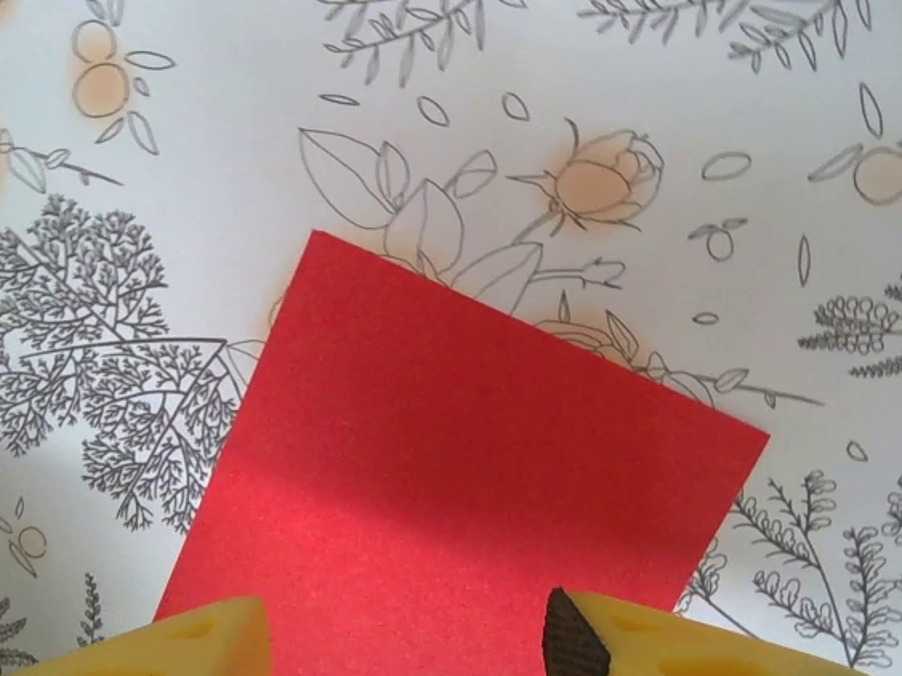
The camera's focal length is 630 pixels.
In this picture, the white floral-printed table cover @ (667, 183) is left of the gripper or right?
right

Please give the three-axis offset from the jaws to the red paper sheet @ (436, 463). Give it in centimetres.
right 0.6 / up 0.5 / forward 3.7

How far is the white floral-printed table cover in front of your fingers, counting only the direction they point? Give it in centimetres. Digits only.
4.9

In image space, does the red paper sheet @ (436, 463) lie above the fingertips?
yes

